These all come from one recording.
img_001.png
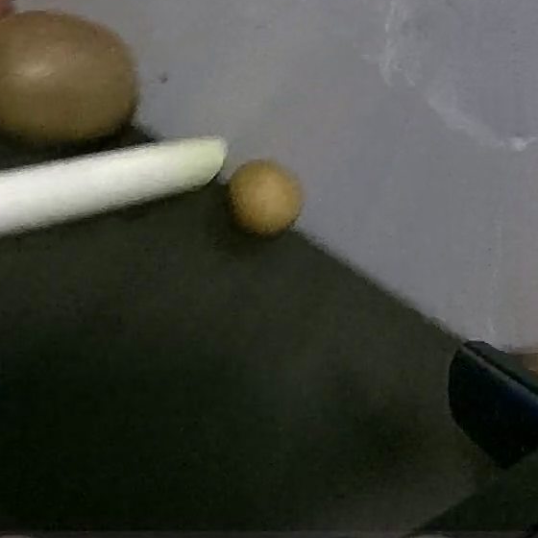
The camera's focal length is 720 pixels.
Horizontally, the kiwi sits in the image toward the left.
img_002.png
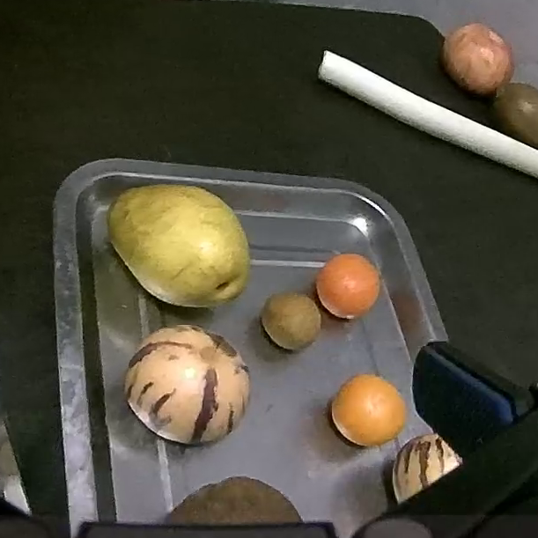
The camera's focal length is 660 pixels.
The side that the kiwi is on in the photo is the right.
